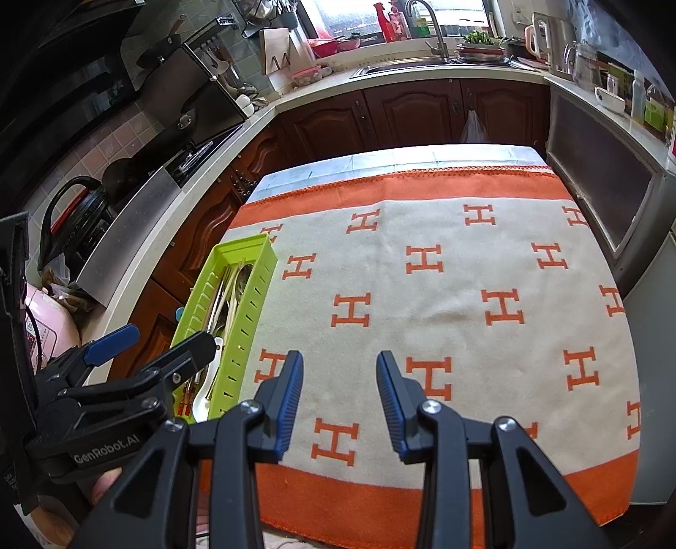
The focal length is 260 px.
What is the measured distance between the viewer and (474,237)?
303mm

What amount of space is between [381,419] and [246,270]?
0.269 metres

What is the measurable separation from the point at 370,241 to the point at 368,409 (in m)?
0.221

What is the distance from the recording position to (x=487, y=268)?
27.2 cm

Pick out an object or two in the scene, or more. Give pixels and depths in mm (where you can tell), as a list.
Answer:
- tray [256, 296]: 333 mm
- grey appliance [600, 169]

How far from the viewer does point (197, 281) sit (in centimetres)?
36.2

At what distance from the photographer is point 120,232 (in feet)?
1.267

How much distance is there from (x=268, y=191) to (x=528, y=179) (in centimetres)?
54.5

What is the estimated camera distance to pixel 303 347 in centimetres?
29.4

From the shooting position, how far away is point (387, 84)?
0.695 meters

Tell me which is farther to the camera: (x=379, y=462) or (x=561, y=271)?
(x=561, y=271)

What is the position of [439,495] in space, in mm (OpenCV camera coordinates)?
(24, 48, 43)

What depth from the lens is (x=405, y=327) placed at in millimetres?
268

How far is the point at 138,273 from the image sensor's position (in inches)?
15.36

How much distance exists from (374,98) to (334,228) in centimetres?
72.1

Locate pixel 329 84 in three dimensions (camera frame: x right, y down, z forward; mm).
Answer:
(-38, -830, 792)

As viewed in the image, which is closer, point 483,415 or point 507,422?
point 507,422

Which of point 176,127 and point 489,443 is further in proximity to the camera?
point 176,127
